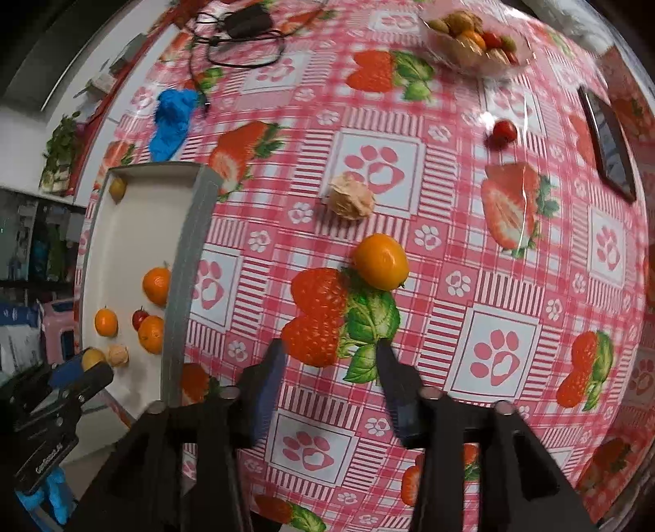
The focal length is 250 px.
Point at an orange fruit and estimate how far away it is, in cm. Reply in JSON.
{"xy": [381, 262], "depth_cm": 15.2}
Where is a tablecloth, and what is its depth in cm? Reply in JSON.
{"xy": [504, 352], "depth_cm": 15.3}
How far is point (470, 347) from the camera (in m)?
0.160
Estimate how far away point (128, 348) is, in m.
0.230
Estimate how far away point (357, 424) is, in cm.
17.5
